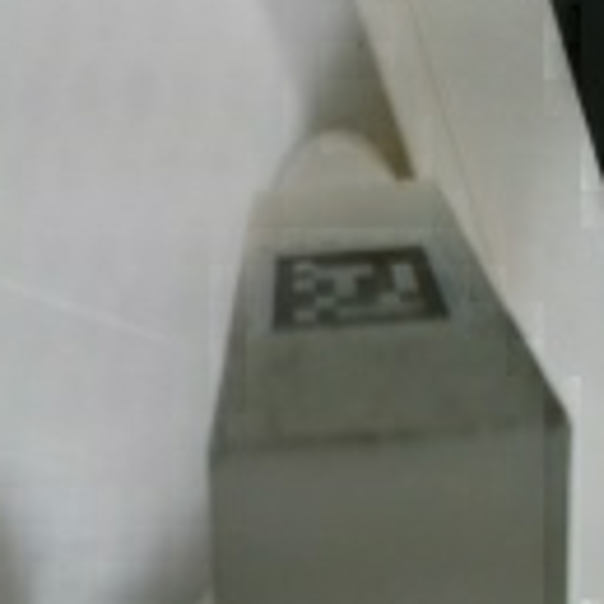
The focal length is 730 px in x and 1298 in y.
In the depth comparison of the panel located at x=34, y=239 and point x=559, y=355, the closer one is point x=559, y=355.
From the viewpoint of this photo, the leg located at x=383, y=471 is 0.06 m away.
Comparing point x=211, y=11 and point x=457, y=448, the smaller distance from the camera belongs to point x=457, y=448.
The scene depth at point x=44, y=369 is 0.16 m.
Point x=257, y=90 appears at a camera distance of 0.15 m.
A straight line from point x=457, y=448 to the panel located at x=34, y=239 would be 0.12 m long.
The scene depth at point x=415, y=48 is 0.13 m.
